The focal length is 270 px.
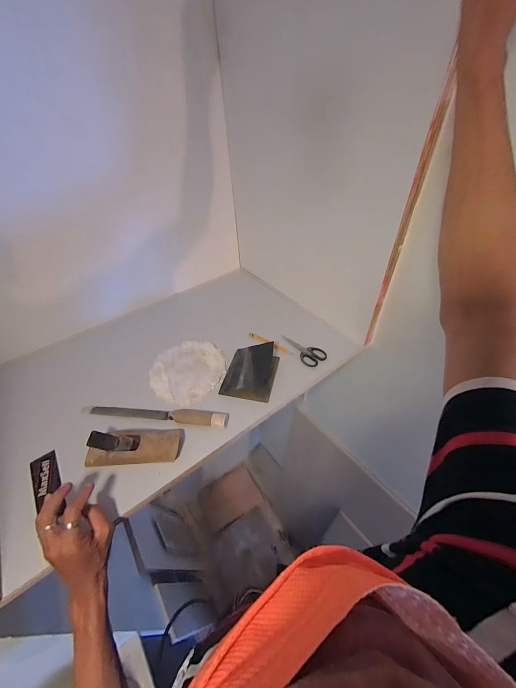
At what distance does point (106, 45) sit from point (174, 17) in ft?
0.522

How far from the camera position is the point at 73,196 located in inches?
24.89

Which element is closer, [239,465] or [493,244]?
[493,244]

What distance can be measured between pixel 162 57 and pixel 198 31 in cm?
9.7

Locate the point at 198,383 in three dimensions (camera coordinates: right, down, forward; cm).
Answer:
(-13.7, 9.2, 63.2)

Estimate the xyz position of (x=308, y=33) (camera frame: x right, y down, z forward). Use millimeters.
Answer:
(121, -740, 653)

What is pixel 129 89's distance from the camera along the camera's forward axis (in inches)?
24.87

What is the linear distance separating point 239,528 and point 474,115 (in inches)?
66.26

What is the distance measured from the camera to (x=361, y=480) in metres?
1.217

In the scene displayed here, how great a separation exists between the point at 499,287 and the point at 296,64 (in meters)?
0.796

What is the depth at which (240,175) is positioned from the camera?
2.745 ft

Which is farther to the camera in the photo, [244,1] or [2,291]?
[244,1]

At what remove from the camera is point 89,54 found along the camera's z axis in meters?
0.571

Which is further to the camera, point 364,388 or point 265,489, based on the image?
point 265,489

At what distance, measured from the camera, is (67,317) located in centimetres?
71.8

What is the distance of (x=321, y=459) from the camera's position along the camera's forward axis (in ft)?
4.364

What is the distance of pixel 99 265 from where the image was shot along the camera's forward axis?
739 mm

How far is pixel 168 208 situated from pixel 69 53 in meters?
0.337

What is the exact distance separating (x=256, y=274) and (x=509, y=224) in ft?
2.649

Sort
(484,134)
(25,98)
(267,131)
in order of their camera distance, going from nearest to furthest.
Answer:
1. (484,134)
2. (25,98)
3. (267,131)

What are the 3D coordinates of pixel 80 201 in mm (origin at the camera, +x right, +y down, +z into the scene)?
(-422, -338, 650)

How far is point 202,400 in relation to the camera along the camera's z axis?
604mm

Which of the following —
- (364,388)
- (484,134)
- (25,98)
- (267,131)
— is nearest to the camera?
(484,134)
